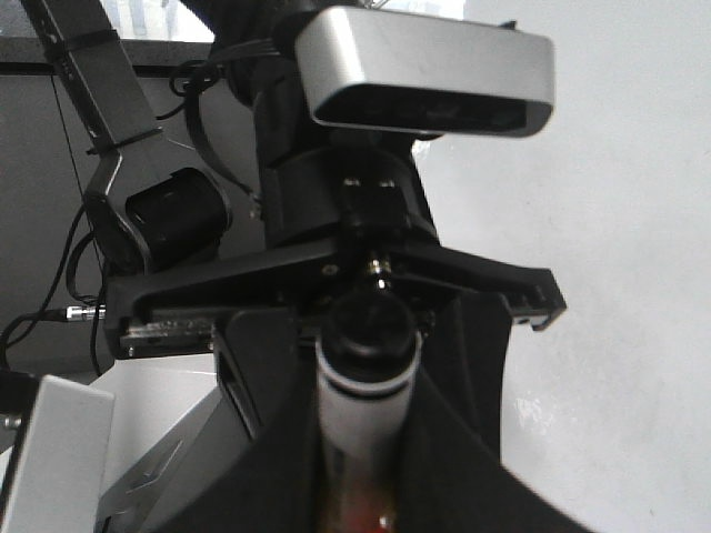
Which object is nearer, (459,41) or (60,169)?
(459,41)

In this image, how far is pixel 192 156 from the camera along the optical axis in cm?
43.9

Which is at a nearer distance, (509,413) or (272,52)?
(272,52)

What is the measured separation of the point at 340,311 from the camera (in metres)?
0.08

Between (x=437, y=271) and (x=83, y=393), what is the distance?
12.0 cm

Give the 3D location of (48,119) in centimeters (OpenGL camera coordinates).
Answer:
(-44.7, 19.5, -78.8)

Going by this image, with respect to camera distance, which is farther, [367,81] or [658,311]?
[658,311]

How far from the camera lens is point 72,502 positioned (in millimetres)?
158

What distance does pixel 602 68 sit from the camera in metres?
0.44

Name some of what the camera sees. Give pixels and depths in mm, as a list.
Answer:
- marker barrel [367, 368]: 75 mm

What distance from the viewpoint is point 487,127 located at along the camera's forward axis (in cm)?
15.5

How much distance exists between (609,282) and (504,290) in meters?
0.18

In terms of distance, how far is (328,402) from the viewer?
81 millimetres

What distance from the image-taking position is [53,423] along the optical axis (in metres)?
0.16

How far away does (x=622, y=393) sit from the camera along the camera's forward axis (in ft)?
0.98

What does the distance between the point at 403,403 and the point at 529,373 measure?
0.28m

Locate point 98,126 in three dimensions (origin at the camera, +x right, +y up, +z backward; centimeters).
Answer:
(-18.5, 9.1, -38.8)

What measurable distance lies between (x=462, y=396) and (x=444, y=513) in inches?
4.10
